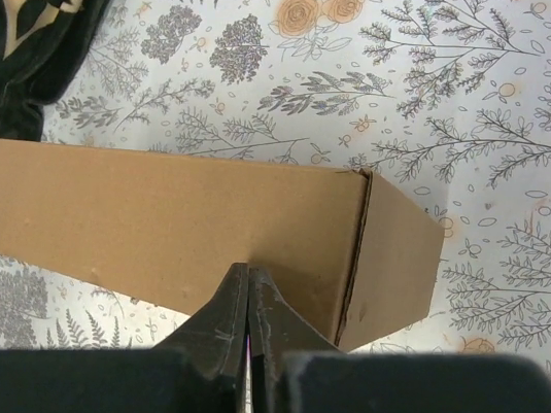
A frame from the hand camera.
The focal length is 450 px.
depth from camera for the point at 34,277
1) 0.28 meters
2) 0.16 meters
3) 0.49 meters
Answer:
3
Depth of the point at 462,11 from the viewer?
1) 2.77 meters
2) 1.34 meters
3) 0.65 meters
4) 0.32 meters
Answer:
4
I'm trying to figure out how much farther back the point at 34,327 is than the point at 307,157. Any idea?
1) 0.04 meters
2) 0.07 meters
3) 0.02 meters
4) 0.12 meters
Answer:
4
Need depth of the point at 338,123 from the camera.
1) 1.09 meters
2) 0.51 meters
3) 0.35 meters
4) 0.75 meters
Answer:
3
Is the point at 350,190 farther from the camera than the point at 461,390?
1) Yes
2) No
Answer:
1
